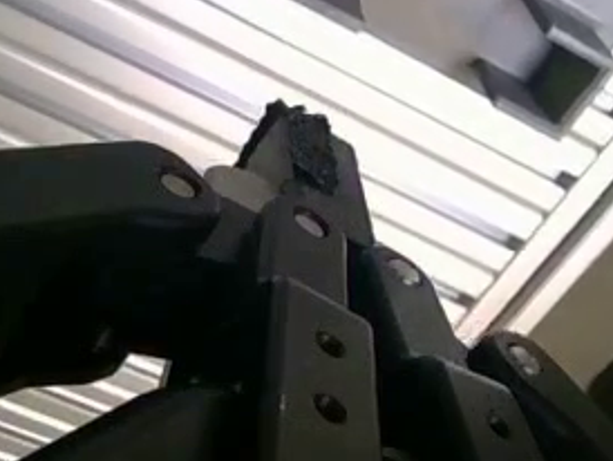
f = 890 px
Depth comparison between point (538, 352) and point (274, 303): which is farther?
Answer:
Point (538, 352).
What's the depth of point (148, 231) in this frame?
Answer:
0.100 meters.
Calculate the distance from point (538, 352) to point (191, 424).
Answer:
0.056 meters.
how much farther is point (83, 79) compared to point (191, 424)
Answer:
0.293 meters.
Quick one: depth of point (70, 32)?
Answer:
0.364 meters.
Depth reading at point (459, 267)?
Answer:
0.438 meters.
